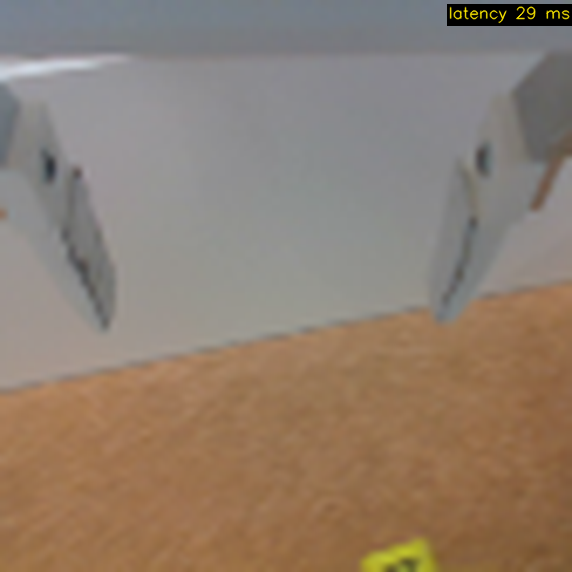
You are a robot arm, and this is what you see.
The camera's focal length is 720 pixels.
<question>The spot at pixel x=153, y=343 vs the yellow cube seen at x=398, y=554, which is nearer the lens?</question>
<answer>The yellow cube seen at x=398, y=554.</answer>
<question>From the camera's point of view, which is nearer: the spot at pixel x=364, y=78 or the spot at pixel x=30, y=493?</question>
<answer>The spot at pixel x=364, y=78.</answer>
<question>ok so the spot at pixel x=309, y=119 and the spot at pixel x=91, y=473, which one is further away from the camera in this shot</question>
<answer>The spot at pixel x=91, y=473.</answer>
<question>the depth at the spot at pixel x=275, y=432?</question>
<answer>Around 46.8 centimetres.</answer>
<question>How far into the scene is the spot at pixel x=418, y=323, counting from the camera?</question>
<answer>Around 52.7 centimetres.</answer>
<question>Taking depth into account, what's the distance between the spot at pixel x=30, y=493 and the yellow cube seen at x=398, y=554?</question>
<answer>Around 22.7 centimetres.</answer>
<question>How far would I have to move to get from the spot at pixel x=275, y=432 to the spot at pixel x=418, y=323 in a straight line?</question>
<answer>Around 13.7 centimetres.</answer>
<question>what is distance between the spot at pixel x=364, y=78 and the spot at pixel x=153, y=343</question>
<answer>Around 22.8 centimetres.</answer>
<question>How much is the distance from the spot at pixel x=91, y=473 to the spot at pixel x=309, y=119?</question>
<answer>Around 25.9 centimetres.</answer>
